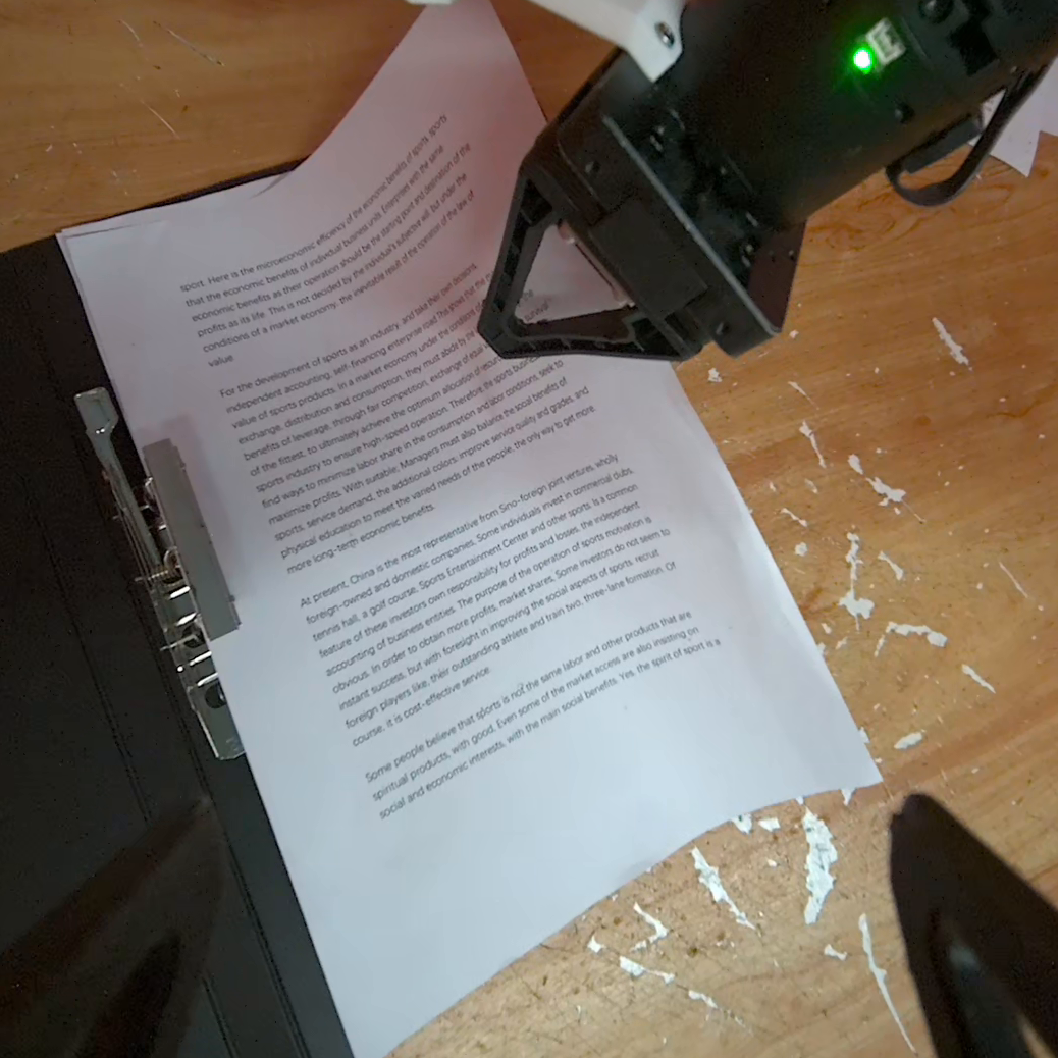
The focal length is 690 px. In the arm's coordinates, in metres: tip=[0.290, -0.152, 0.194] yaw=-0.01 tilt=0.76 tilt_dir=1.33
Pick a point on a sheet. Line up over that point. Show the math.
Sheet: at (526, 678)
Where the gripper would land: (443, 720)
Offset right in the picture ~ 0.032 m
Offset up in the picture ~ 0.014 m
Picture right, in the arm's axes = (cos(yaw), sin(yaw)) = (cos(-0.01), sin(-0.01)) = (1.000, -0.010)
Picture up, in the arm's axes = (-sin(yaw), cos(yaw)) = (0.010, 1.000)
Move = offset right * picture right + offset up * picture up = 0.032 * (1.000, -0.010) + 0.014 * (0.010, 1.000) = (0.032, 0.014) m
Goal = tip + move = (0.290, -0.152) + (0.032, 0.014) = (0.322, -0.138) m
Distance to move = sqrt(0.032**2 + 0.014**2) = 0.035 m
Lined up already (within 0.02 m)? 0.035 >= 0.02, so no
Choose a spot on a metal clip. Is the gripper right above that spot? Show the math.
Metal clip: at (179, 572)
Where the gripper would land: (443, 720)
Offset right in the picture ~ -0.099 m
Offset up in the picture ~ 0.051 m
Picture right, in the arm's axes = (cos(yaw), sin(yaw)) = (cos(-0.01), sin(-0.01)) = (1.000, -0.010)
Picture up, in the arm's axes = (-sin(yaw), cos(yaw)) = (0.010, 1.000)
Move = offset right * picture right + offset up * picture up = -0.099 * (1.000, -0.010) + 0.051 * (0.010, 1.000) = (-0.098, 0.052) m
Goal = tip + move = (0.290, -0.152) + (-0.098, 0.052) = (0.192, -0.100) m
Distance to move = sqrt((-0.098)**2 + 0.052**2) = 0.111 m
Lined up (within 0.02 m)? 0.111 >= 0.02, so no
